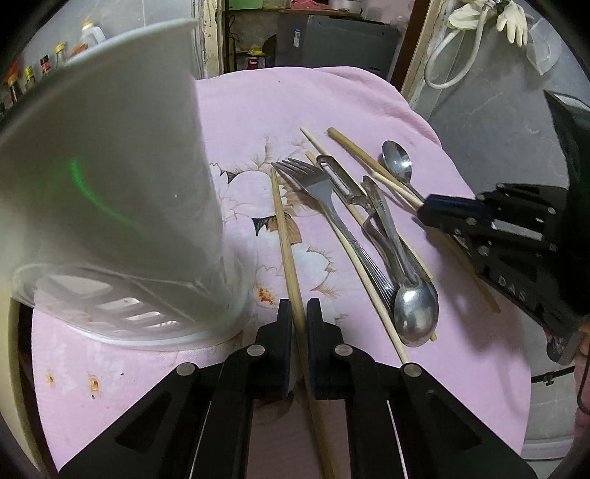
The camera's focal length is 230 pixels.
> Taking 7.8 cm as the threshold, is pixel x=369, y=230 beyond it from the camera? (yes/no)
Yes
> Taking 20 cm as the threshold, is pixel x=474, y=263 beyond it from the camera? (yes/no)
No
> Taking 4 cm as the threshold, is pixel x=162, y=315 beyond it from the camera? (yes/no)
Yes
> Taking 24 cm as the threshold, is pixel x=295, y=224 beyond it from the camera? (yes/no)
No
